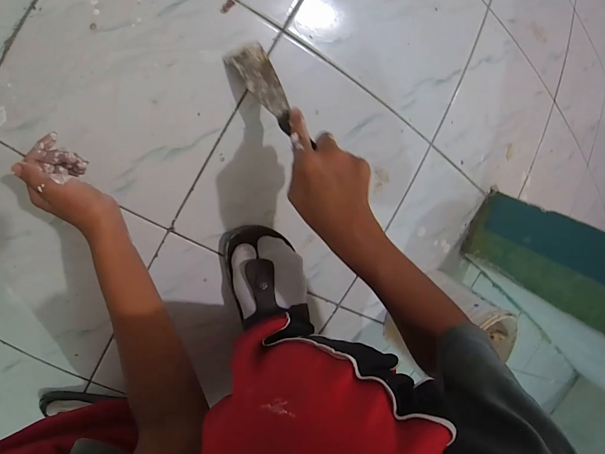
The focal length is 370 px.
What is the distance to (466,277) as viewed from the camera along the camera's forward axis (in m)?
0.712

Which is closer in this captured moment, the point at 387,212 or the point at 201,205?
the point at 201,205

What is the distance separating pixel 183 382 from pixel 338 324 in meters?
0.338

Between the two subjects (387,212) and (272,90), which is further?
(387,212)

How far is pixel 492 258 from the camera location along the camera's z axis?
59.7 centimetres

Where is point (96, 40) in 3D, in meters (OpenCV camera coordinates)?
(-0.235, -0.217, 0.342)

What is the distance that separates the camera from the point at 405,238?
610mm

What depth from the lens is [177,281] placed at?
0.481m

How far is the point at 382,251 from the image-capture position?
36.0 centimetres

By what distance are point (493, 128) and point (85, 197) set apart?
2.183 ft

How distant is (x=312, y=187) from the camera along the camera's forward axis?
0.355m

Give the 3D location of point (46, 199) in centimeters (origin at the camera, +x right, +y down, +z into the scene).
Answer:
(-23.7, -2.0, 28.5)

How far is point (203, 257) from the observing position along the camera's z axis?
0.483 meters

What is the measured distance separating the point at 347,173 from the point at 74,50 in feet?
1.124

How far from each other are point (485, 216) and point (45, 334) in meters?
0.764

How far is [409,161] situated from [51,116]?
20.06 inches

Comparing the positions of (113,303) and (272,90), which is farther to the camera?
(272,90)

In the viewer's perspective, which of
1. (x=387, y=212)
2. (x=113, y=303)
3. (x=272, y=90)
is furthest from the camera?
(x=387, y=212)

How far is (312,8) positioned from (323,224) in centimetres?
29.0

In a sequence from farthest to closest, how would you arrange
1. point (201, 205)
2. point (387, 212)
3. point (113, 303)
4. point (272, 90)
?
point (387, 212) > point (201, 205) > point (272, 90) > point (113, 303)

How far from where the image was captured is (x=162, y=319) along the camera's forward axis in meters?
0.334

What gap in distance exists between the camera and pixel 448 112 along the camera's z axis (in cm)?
56.4

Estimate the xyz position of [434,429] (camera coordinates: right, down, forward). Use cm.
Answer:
(6.2, 9.0, 14.0)
